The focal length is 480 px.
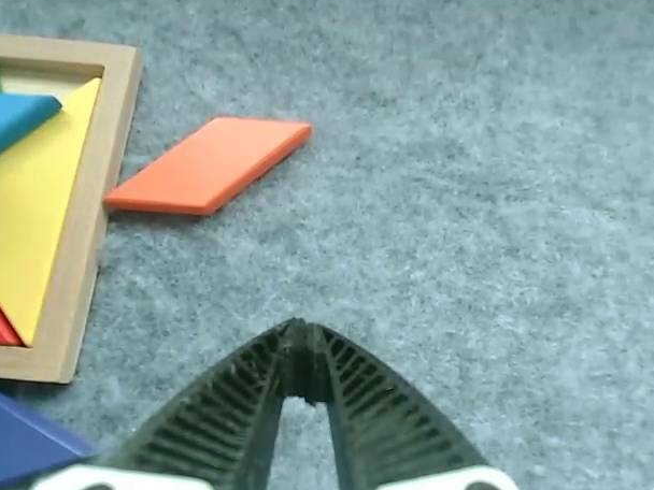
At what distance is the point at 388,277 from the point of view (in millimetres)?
168

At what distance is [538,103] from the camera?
0.19 meters

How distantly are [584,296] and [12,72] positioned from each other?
8.80 inches

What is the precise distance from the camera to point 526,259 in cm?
17.1

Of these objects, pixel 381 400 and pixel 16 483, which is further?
pixel 16 483

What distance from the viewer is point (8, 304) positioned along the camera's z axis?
153mm

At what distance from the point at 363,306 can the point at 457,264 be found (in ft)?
0.12

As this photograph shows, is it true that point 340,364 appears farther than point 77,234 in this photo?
No

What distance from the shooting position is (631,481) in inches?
5.93

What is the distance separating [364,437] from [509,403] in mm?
91

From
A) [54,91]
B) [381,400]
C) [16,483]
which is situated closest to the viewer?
[381,400]

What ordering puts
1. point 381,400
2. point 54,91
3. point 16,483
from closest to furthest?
point 381,400, point 16,483, point 54,91

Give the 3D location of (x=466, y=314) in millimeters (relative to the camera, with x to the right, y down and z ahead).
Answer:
(48, 24, 165)

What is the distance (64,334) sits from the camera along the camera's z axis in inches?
6.01

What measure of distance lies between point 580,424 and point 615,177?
9.2 cm

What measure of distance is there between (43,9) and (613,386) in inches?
10.02

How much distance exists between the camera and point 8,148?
0.549 ft

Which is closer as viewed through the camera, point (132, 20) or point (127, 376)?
point (127, 376)

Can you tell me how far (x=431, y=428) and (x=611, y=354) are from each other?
107 mm

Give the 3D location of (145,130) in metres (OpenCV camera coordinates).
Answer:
(-0.067, -0.043, 0.182)

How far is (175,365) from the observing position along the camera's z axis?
0.16 m

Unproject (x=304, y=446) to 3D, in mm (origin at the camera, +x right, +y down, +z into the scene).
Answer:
(-7, 63, 152)

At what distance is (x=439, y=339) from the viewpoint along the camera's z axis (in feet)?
0.53
